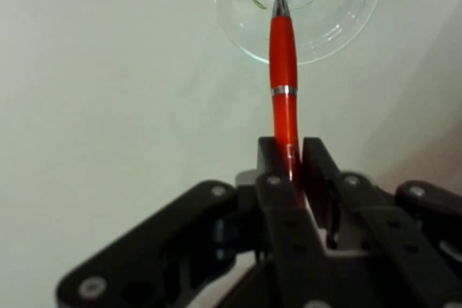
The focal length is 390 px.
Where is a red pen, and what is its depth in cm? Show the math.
Pixel: (282, 37)
Edges: (271, 92), (296, 90)
Span in the image = √((296 − 271)² + (92 − 90)²) = 25 px
Physical span ≈ 1.1 cm
Depth = focal length × physical span ÷ span in the image = 390 × 1.1 ÷ 25 = 17.2 cm
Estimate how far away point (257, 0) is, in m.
0.30
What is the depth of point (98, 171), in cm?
41.1
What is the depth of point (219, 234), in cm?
12.0
